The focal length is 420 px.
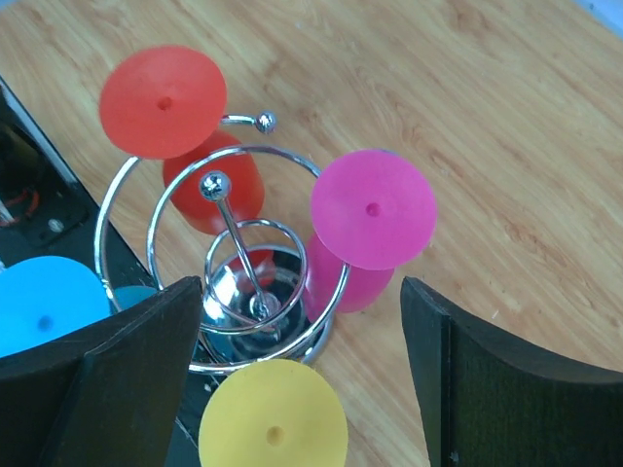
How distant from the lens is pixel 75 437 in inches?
2.85

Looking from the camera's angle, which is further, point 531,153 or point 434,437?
point 531,153

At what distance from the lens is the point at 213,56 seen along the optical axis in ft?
1.846

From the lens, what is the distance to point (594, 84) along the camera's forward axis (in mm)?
563

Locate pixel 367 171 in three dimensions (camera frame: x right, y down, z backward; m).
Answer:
(0.034, -0.038, -0.254)

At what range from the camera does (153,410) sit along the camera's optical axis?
0.348ft

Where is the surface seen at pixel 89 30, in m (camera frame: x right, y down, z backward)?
(-0.305, -0.279, -0.572)

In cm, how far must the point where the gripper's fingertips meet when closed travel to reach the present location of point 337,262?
12.0

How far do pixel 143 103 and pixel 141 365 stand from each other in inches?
7.23

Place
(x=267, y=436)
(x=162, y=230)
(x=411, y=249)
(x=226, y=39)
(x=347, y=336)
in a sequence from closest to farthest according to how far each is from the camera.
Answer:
(x=267, y=436), (x=411, y=249), (x=347, y=336), (x=162, y=230), (x=226, y=39)

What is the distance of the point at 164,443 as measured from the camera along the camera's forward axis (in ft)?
0.380

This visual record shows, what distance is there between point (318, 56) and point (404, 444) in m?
0.485

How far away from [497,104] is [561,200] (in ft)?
0.491

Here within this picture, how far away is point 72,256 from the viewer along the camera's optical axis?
0.475 meters

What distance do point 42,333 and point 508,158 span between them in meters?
0.520

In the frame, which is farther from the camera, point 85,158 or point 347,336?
point 85,158

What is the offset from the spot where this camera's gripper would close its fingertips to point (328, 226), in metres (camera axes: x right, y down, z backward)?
(0.014, -0.023, -0.094)

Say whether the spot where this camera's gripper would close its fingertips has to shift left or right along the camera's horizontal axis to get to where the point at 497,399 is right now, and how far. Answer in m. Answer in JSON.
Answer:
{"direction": "right", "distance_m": 0.035}

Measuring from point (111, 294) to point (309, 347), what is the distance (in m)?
0.253

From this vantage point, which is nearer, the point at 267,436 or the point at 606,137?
the point at 267,436

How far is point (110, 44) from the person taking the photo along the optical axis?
0.566m

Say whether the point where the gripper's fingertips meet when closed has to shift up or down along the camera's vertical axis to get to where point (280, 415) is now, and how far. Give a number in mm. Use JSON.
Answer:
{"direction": "down", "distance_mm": 75}

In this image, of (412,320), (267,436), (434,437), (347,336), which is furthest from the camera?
(347,336)

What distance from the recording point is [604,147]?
0.534 meters

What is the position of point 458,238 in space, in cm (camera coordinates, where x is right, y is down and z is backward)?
(17.4, 0.6, -49.5)

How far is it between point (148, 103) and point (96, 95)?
0.370 meters

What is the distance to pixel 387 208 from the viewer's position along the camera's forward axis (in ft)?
0.814
